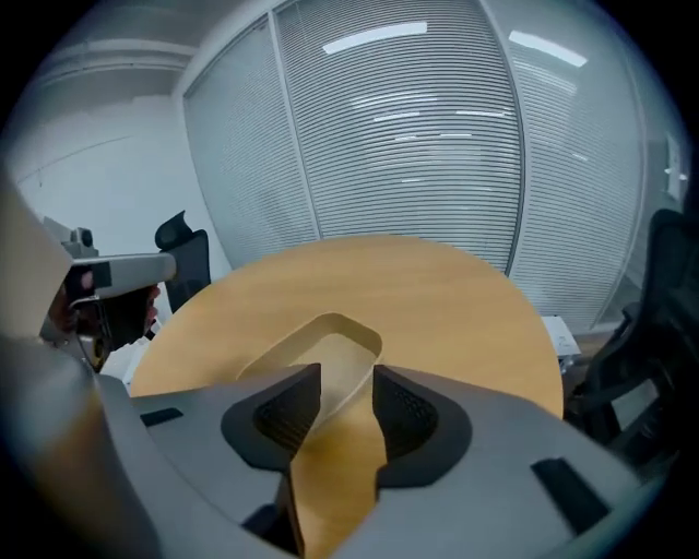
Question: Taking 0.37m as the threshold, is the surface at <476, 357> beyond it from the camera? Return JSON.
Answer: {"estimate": false}

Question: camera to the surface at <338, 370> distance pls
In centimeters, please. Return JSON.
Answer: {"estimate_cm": 19.3}

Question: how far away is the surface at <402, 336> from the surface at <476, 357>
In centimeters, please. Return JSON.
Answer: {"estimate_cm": 10.3}

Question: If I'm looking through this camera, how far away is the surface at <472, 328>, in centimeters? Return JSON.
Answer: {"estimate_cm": 20.5}

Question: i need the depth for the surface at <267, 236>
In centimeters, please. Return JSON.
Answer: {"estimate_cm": 106.2}

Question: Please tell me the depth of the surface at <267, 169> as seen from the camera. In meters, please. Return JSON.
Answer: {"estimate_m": 0.799}

